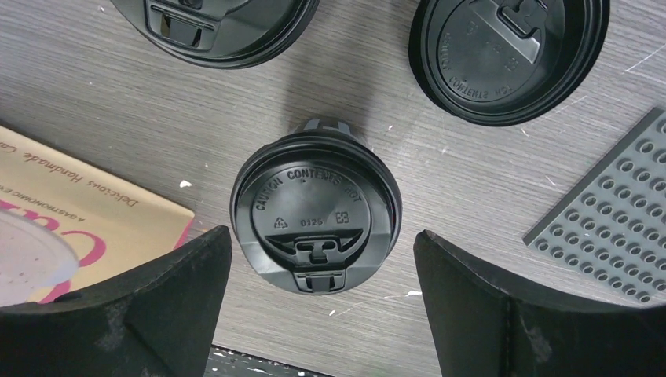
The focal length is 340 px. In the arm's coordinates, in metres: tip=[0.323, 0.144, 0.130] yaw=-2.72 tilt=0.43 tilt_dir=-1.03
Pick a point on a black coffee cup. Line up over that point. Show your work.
Black coffee cup: pixel (317, 202)
Where the gripper would land: (324, 214)
Error right in the image: about -0.003 m
Error up in the image: about 0.007 m
Image right, in the arm's axes = (cos(yaw), sin(yaw)) = (cos(-2.72), sin(-2.72)) = (-0.912, -0.409)
Image up, in the arm's axes = (-sin(yaw), cos(yaw)) = (0.409, -0.912)
Move = error right * image right + error up * image up = -0.003 * (-0.912, -0.409) + 0.007 * (0.409, -0.912) = (0.006, -0.005) m
Goal = tip + move = (0.323, 0.144) + (0.006, -0.005) = (0.329, 0.139) m
Distance to move = sqrt(0.006^2 + (-0.005)^2) = 0.008 m
Lined up before the move (within 0.02 m)? 0.008 < 0.02, so yes
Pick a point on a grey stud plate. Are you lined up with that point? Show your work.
Grey stud plate: pixel (600, 232)
Where the gripper would land: (324, 214)
Error right in the image: about 0.211 m
Error up in the image: about -0.061 m
Image right, in the arm's axes = (cos(yaw), sin(yaw)) = (cos(-2.72), sin(-2.72)) = (-0.912, -0.409)
Image up, in the arm's axes = (-sin(yaw), cos(yaw)) = (0.409, -0.912)
Move = error right * image right + error up * image up = 0.211 * (-0.912, -0.409) + (-0.061) * (0.409, -0.912) = (-0.217, -0.031) m
Goal = tip + move = (0.323, 0.144) + (-0.217, -0.031) = (0.106, 0.113) m
Distance to move = sqrt((-0.217)^2 + (-0.031)^2) = 0.219 m
Lined up (within 0.02 m)? 0.219 >= 0.02, so no
